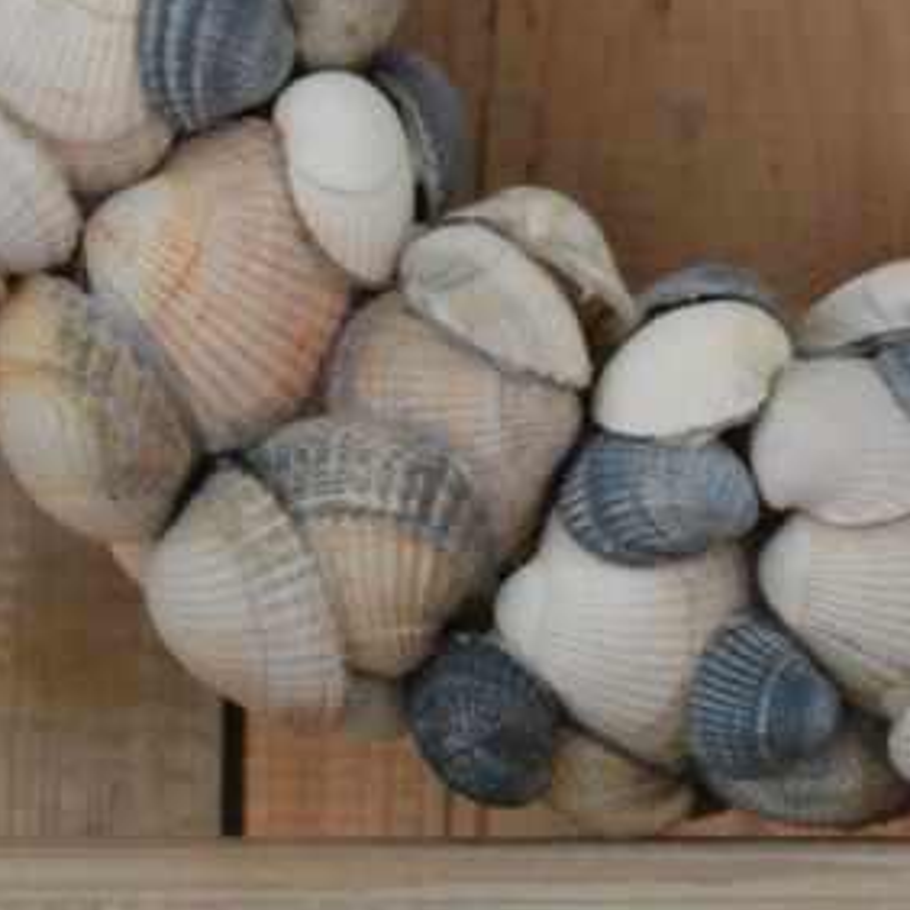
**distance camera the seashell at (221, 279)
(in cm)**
76.6 centimetres

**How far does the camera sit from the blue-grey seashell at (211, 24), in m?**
0.767 metres

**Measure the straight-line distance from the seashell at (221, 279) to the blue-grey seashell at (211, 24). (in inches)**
1.3 inches

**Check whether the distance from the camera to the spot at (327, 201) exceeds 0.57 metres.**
yes

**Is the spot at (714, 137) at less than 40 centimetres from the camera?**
no

